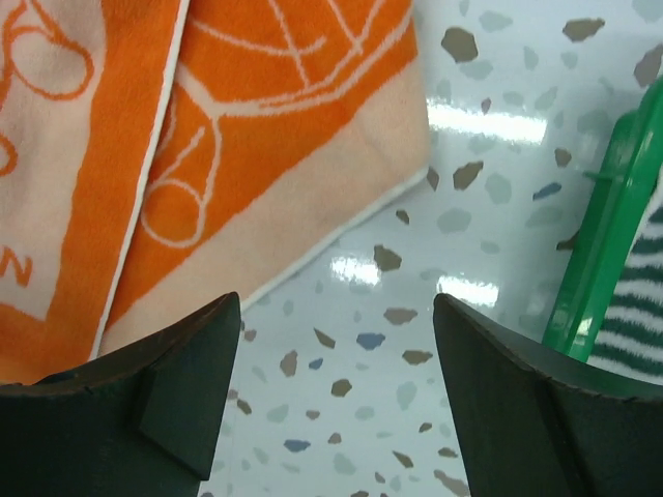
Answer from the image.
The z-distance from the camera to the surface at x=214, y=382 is 12 cm.
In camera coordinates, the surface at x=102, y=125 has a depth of 25 cm.
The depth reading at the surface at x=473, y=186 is 24 cm.
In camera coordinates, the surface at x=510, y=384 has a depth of 8 cm.
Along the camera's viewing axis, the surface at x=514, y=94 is 22 cm out.
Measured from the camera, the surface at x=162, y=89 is 23 cm away.
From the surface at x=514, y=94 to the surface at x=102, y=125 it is 24 cm.
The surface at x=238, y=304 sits 15 cm from the camera.
